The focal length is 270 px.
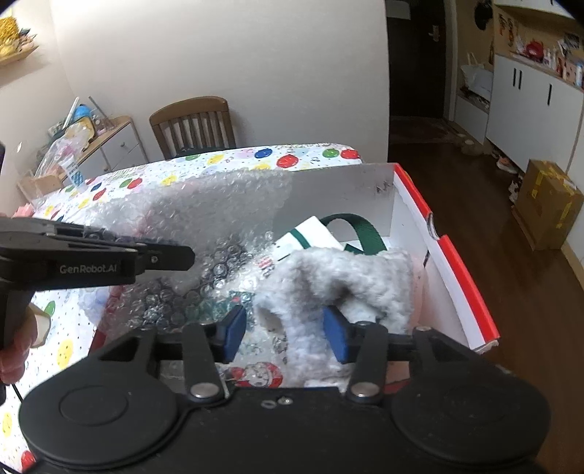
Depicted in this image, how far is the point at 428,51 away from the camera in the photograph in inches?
74.61

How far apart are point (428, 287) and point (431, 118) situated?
2985 mm

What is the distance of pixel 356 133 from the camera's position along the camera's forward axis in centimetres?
119.0

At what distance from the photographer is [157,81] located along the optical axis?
101.2cm

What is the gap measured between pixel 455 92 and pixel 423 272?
2.925 meters

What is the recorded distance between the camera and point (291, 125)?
118.7cm

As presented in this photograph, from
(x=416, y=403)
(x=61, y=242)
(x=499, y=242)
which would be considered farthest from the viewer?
(x=499, y=242)

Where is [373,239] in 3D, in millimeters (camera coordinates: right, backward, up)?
(77, -231, 8)

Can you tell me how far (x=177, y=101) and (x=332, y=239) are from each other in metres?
1.249

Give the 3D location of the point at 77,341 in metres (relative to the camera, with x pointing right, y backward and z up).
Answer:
(-0.286, -0.276, -0.128)

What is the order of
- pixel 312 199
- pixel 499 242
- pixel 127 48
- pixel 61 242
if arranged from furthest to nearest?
pixel 499 242
pixel 127 48
pixel 312 199
pixel 61 242

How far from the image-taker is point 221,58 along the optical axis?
3.128ft

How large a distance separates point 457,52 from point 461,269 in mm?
2942

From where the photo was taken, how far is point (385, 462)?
0.112ft

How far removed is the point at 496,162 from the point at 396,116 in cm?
114.5

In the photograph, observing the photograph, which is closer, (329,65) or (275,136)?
(329,65)

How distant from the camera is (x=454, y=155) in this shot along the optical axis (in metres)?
1.871

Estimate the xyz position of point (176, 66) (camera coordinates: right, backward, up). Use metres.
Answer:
(-0.504, -0.968, 0.834)

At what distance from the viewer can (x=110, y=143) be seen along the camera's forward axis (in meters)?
0.998

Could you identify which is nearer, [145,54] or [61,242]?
[61,242]

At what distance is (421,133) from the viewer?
2142 millimetres

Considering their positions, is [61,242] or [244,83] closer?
[61,242]

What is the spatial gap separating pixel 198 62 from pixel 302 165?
926mm
